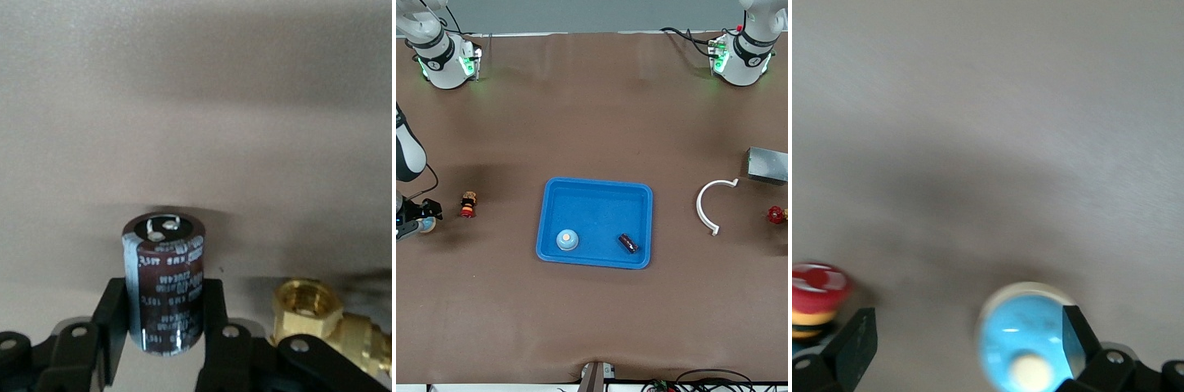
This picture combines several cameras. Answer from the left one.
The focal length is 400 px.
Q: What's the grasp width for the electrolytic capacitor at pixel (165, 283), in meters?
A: 0.027 m
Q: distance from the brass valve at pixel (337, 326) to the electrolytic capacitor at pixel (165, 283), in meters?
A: 0.069 m
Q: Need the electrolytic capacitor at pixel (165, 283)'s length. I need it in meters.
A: 0.051 m
